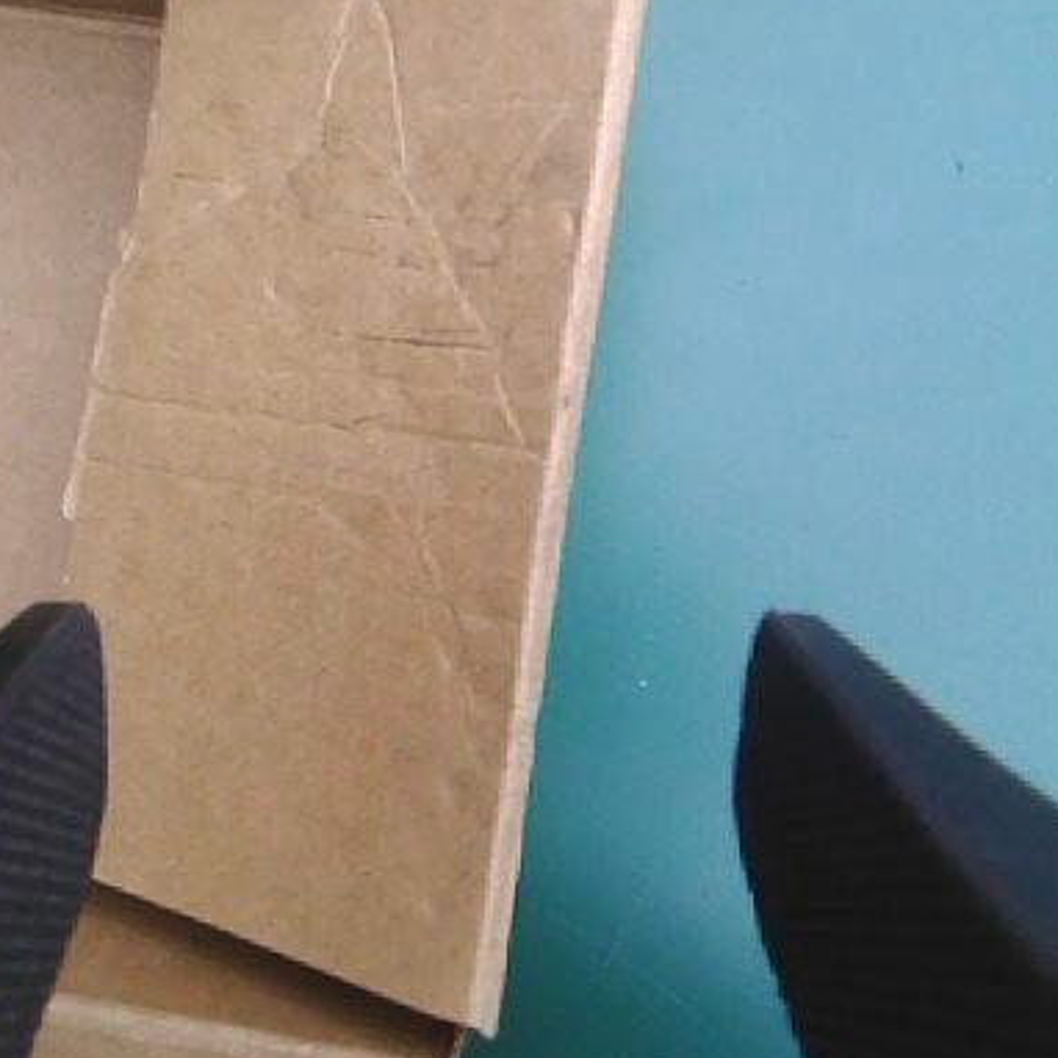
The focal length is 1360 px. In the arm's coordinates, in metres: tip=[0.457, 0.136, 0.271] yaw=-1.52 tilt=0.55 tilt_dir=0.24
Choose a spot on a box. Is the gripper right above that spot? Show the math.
Box: at (67, 186)
Spot straight below the gripper: (469, 663)
Offset right in the picture ≈ -0.102 m
Offset up in the picture ≈ 0.100 m
Picture right, in the arm's axes = (cos(yaw), sin(yaw)) = (cos(-1.52), sin(-1.52)) = (0.051, -0.999)
Picture up, in the arm's axes = (-sin(yaw), cos(yaw)) = (0.999, 0.051)
Move = offset right × picture right + offset up × picture up = -0.102 × (0.051, -0.999) + 0.100 × (0.999, 0.051) = (0.095, 0.107) m
New position = tip + move = (0.457, 0.136) + (0.095, 0.107) = (0.552, 0.243) m
Length of the move = √(0.095² + 0.107²) = 0.143 m
Lined up (within 0.02 m)? 0.143 ≥ 0.02, so no
